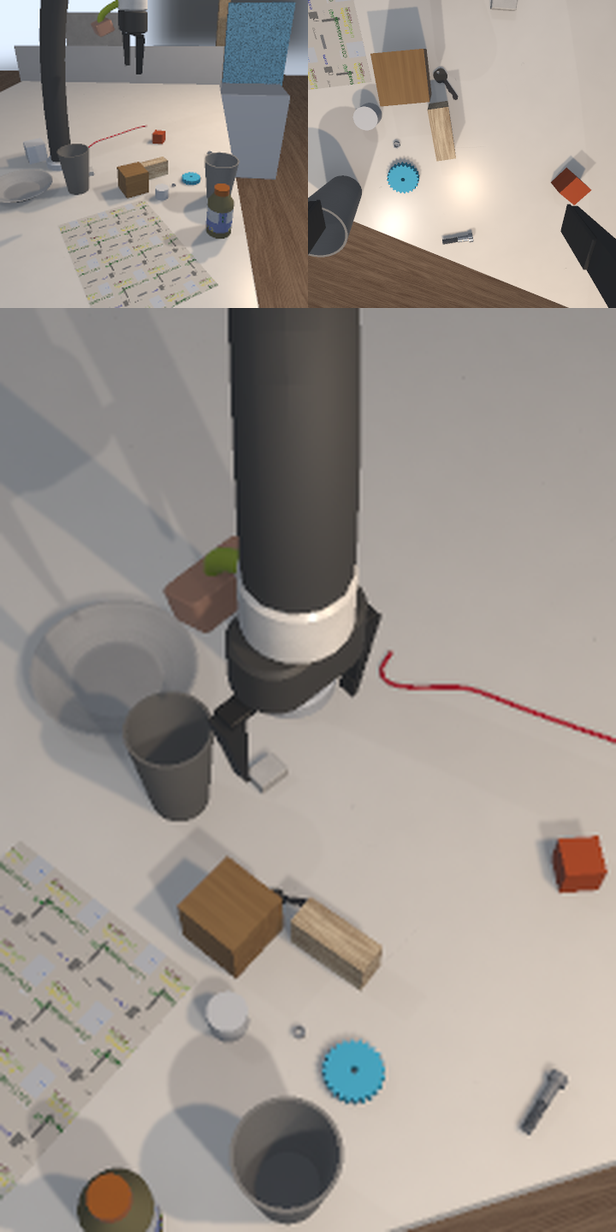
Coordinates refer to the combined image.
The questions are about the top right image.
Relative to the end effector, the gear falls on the left.
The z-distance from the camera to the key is 36.2cm.
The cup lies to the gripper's left.
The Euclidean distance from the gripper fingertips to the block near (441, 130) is 25.5cm.
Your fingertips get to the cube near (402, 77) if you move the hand 5.2cm left, 2.2cm up and 23.4cm forward.
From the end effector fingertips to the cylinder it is 28.8cm.
